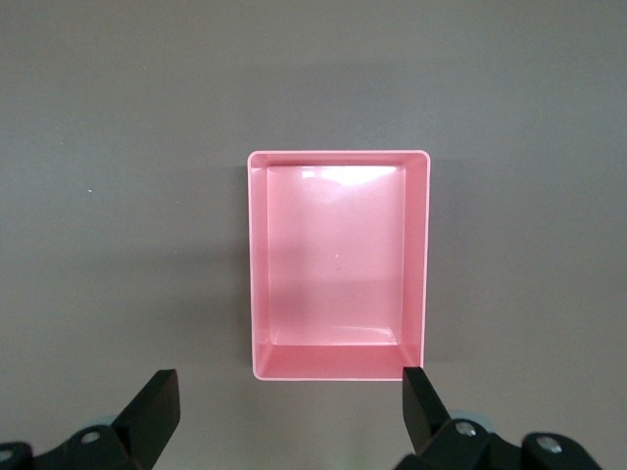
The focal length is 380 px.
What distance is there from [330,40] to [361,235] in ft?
0.989

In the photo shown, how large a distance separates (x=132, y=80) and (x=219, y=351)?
17.96 inches

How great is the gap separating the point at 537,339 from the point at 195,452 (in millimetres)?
620

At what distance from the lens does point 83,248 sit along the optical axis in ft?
2.040

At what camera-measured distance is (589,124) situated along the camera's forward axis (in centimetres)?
57.7

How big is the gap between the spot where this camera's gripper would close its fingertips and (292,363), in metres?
0.431

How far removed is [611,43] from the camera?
0.561m

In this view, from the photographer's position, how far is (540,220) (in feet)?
1.964

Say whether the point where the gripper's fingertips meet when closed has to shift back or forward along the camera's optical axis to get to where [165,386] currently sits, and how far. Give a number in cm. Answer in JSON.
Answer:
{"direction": "back", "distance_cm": 2.8}

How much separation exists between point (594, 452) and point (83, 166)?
3.219 ft

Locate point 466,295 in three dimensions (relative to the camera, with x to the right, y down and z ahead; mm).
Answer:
(246, 96, 617)

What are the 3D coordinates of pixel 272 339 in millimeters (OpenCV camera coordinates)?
(-72, 172, 635)

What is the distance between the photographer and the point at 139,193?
0.607m

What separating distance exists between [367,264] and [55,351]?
0.555m

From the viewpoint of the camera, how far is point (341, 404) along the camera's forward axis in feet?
2.121

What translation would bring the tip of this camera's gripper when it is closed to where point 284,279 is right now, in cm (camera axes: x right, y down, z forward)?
(-4.0, 1.1, 45.8)

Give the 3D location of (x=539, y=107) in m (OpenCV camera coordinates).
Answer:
(0.343, -0.198, 0.576)

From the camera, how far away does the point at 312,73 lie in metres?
0.577

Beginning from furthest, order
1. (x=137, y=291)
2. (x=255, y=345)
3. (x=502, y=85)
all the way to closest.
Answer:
(x=137, y=291), (x=502, y=85), (x=255, y=345)

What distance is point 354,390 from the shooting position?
64.3 cm

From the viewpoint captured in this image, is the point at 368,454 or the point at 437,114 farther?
the point at 368,454

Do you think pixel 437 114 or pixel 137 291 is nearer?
pixel 437 114

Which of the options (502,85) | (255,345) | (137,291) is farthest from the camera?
(137,291)

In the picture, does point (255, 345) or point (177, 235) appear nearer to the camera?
point (255, 345)

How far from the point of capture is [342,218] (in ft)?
1.986

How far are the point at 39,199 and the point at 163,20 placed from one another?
0.349 meters

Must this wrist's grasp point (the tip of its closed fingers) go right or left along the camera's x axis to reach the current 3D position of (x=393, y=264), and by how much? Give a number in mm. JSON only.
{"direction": "right", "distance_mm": 136}
